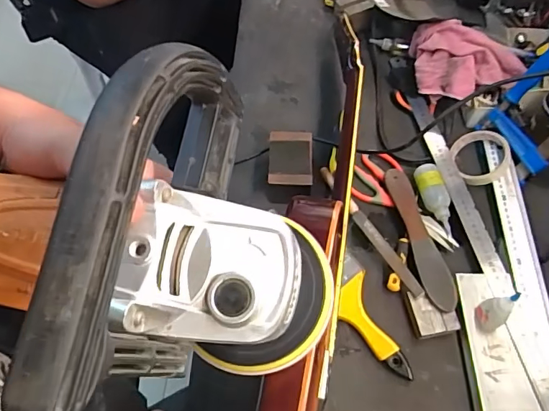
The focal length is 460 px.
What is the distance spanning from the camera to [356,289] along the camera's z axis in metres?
0.597

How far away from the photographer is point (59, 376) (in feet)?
0.544

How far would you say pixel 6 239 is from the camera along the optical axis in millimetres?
244

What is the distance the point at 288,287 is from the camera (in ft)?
0.872

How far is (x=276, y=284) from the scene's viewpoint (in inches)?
10.32

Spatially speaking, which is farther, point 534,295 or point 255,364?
point 534,295

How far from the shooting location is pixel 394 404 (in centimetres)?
55.9

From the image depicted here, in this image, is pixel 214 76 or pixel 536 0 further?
pixel 536 0

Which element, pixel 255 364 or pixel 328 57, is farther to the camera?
pixel 328 57

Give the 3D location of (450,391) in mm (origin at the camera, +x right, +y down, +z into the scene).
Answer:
(217, 229, 561)

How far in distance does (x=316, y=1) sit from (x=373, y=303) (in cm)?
65.7

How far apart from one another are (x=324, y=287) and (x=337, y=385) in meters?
0.267

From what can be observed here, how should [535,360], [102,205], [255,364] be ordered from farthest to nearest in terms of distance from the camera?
[535,360] → [255,364] → [102,205]

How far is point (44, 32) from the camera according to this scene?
1.254 m

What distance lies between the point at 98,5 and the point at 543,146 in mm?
974

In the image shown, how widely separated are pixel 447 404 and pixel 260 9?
31.26 inches

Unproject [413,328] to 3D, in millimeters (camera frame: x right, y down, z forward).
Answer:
(182, 160, 596)

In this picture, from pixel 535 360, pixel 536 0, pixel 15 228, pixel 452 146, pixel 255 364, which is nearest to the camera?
pixel 15 228

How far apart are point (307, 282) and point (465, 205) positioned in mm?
416

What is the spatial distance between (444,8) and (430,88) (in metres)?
0.340

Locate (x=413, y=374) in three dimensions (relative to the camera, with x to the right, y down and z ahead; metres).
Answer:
(0.174, 0.213, 0.572)

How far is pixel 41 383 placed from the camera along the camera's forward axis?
16.3 cm

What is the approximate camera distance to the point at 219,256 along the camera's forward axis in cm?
25.9
